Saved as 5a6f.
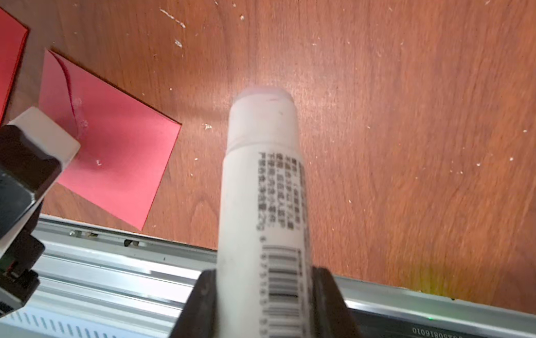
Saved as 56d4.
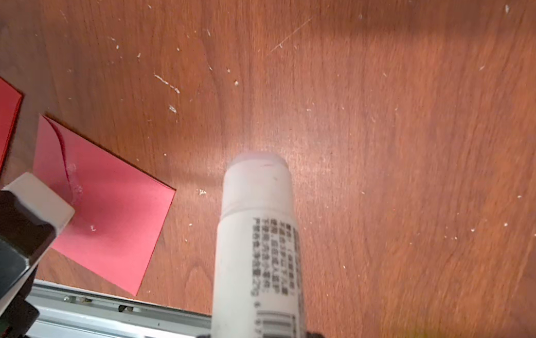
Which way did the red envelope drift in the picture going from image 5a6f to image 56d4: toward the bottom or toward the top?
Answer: Toward the bottom
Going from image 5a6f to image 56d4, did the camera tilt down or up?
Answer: Up
